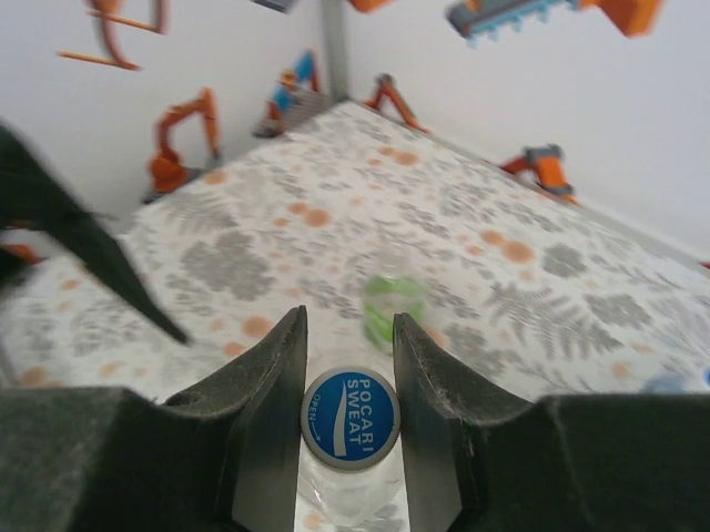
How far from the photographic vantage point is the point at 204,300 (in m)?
0.572

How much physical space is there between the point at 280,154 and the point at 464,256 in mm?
389

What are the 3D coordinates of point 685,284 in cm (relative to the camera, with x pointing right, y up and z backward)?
(41.3, -2.5, -54.5)

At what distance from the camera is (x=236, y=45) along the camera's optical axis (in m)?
0.741

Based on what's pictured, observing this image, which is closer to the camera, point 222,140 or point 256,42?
point 256,42

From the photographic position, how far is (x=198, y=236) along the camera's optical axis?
2.148 ft

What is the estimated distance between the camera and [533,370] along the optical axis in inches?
18.87

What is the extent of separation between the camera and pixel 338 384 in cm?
12.4

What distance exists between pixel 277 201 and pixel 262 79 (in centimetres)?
27.5

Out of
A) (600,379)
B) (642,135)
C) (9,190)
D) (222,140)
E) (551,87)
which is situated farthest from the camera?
(222,140)

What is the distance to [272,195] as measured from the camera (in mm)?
709

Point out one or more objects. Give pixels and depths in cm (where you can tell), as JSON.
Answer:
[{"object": "floral tabletop", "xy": [277, 222], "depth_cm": 66.5}, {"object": "blue bottle cap", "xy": [351, 418], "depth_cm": 11.9}, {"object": "colourless bottle", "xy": [338, 499]}]

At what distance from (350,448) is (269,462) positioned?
0.125 feet

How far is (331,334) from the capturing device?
1.728 ft

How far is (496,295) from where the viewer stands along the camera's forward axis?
21.65 inches

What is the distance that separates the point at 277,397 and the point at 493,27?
0.685 metres

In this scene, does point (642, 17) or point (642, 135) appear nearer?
point (642, 17)

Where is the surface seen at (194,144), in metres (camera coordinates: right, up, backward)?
(-0.294, 0.217, -0.787)
